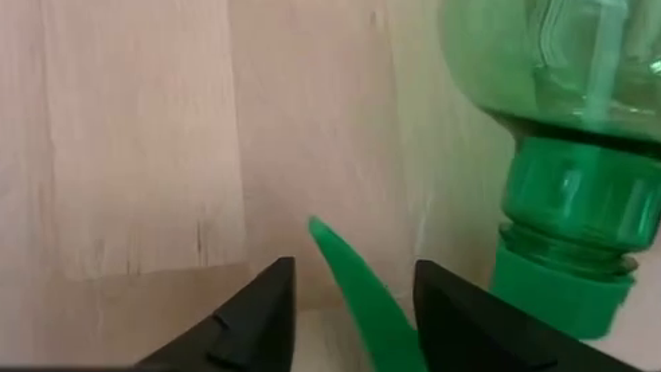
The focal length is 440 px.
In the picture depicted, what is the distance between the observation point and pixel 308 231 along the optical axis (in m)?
0.121

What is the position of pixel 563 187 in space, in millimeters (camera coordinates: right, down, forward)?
(52, 0, 99)

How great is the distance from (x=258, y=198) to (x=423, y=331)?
2.14 inches

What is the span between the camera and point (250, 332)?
0.067 meters

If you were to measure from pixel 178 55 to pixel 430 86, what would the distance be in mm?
73

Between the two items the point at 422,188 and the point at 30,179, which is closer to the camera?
the point at 30,179

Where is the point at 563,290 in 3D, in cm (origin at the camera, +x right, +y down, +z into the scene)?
(5.2, 2.3, 9.8)

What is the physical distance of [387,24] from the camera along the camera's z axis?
0.432 feet

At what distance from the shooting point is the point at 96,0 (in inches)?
4.47

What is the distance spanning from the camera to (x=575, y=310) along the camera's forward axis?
9.8 centimetres

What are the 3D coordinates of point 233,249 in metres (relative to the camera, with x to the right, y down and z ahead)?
(-0.026, 0.017, 0.116)

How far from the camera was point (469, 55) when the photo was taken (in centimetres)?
13.4

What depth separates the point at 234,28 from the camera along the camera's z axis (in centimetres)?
12.1

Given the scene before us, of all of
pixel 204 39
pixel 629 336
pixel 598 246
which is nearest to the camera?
pixel 598 246

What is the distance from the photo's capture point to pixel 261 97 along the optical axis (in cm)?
12.1

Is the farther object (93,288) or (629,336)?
(629,336)

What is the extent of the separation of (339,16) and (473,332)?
3.71 inches

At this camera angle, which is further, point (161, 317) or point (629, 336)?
point (629, 336)

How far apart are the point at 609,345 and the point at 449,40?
0.110 meters

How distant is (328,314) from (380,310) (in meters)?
0.015

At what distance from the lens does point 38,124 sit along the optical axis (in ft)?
0.354

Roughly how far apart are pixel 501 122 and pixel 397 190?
0.038 metres

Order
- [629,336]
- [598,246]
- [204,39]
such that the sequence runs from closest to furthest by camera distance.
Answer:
[598,246], [204,39], [629,336]
